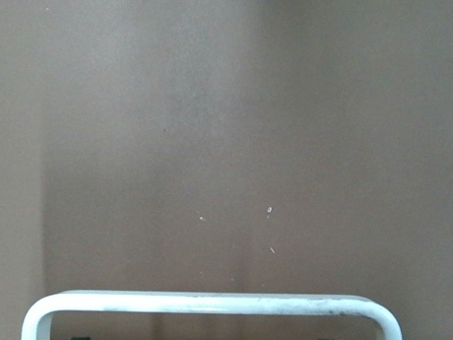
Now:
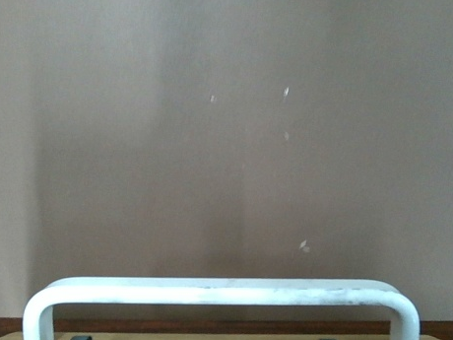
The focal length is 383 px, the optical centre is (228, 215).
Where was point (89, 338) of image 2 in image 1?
on the gripper
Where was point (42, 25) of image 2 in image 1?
[51, 155]
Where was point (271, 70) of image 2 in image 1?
[255, 187]
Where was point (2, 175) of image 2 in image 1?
[9, 289]
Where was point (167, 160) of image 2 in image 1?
[162, 271]
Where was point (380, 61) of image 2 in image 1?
[357, 175]
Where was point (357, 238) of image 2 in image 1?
out of view
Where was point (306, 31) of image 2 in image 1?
[286, 151]
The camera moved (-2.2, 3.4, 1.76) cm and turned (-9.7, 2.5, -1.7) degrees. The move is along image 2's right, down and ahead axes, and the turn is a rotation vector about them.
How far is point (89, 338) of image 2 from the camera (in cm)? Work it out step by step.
Match in image 1: it moves with the camera, so can't triangulate
Depth by eye: about 14.8 cm
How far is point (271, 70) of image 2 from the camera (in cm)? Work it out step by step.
Match in image 1: (255, 187)
Lens distortion: small
Corrected for the turn = (255, 187) rotated by (9.7, -2.5, 1.7) degrees = (241, 121)
Shift in y = 121 - 70 = 51 px
Pixels from centre = 121 - 215 = -94 px
Depth = (focal length * move down - pixels from centre * move ahead) / shift = (383 * 3.4 - (-94) * 1.76) / 51 = (1302.2 - (-165.44)) / 51 = 1467.64 / 51 = 28.8 cm
